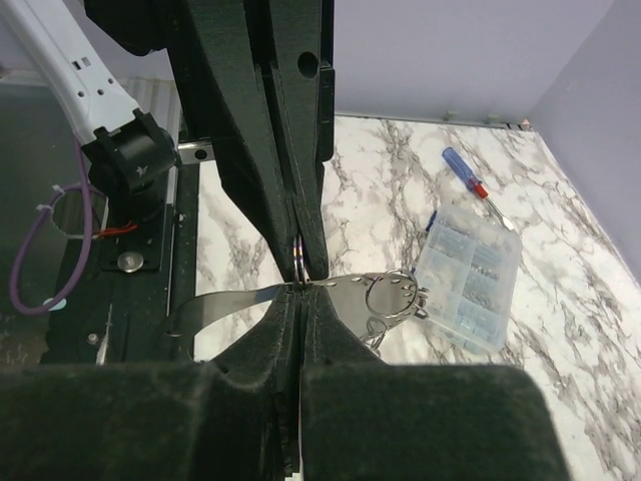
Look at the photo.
### Say whether pixel x=158, y=229 is located less than 80 centimetres from the camera that shot this.
yes

### Depth of pixel x=253, y=62 from the viewer, in cm?
The depth is 14.1 centimetres.

### what depth is pixel x=250, y=428 at
Report lengths in cm.
5.0 centimetres.

### What's farther from the viewpoint: pixel x=600, y=165 or pixel x=323, y=360?
Pixel x=600, y=165 sits farther back.

